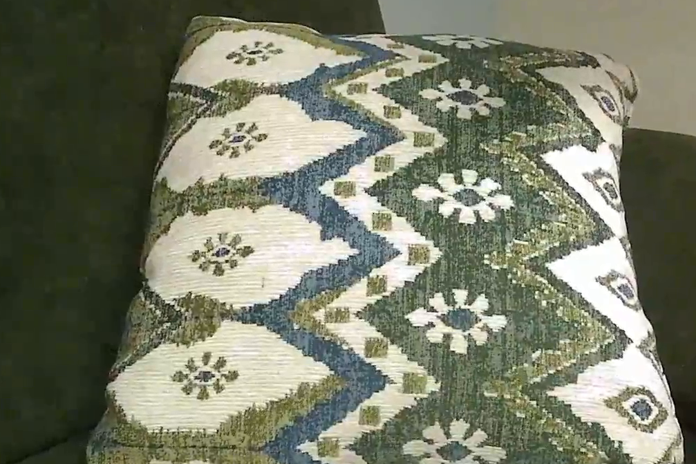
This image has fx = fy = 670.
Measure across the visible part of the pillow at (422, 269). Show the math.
Physical size ≈ 33.6 cm
Edge pixels: (143, 256), (633, 280)
Size in the image = √((633 - 143)² + (280 - 256)²) = 491 px
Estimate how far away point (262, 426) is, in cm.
41.1
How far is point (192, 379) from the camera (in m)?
0.414
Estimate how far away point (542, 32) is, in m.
1.655
